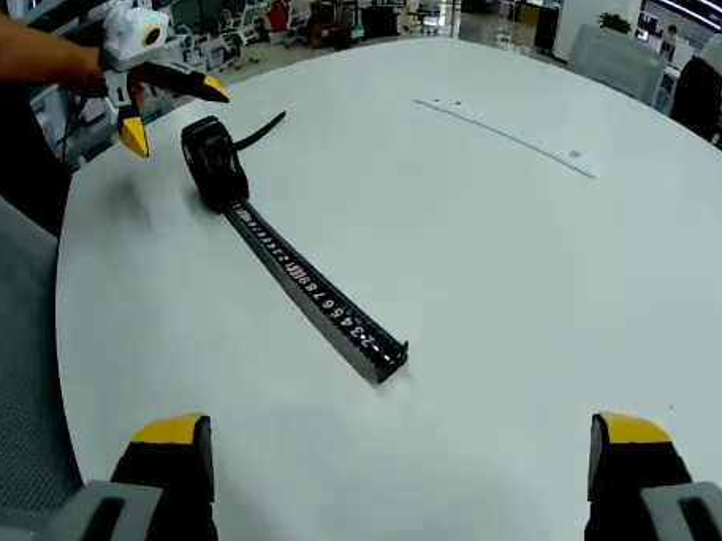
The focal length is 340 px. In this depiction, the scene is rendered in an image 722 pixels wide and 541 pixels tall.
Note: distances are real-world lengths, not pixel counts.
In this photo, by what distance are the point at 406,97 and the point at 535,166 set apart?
26.8 cm

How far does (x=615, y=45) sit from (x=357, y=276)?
196.1cm

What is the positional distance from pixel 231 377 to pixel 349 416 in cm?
8.3

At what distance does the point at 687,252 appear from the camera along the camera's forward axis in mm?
232

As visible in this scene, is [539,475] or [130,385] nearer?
[539,475]

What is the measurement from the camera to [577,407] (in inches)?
6.46

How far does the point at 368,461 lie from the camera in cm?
16.3

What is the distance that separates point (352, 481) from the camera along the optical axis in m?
0.156

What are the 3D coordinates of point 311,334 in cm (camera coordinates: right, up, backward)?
(-3.4, -4.3, -22.1)

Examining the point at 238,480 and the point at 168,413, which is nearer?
the point at 238,480

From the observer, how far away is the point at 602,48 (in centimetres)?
113.1

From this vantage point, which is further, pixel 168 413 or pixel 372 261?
pixel 372 261

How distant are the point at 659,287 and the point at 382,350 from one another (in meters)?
0.256

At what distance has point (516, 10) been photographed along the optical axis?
3.954 m

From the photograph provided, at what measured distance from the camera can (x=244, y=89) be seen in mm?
623

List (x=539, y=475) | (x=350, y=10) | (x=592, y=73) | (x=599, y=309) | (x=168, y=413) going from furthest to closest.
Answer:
1. (x=350, y=10)
2. (x=592, y=73)
3. (x=599, y=309)
4. (x=168, y=413)
5. (x=539, y=475)

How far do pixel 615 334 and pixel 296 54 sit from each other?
4670 mm

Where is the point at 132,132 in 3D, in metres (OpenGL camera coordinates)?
(-0.228, 0.130, -0.248)

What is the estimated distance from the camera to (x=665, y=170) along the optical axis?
1.129ft

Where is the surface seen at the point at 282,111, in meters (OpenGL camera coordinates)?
(-0.126, 0.241, -0.462)

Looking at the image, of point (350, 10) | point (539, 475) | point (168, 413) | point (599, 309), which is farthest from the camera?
point (350, 10)

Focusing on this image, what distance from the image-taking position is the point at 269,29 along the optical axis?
4.032m

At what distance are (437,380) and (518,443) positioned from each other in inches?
2.50
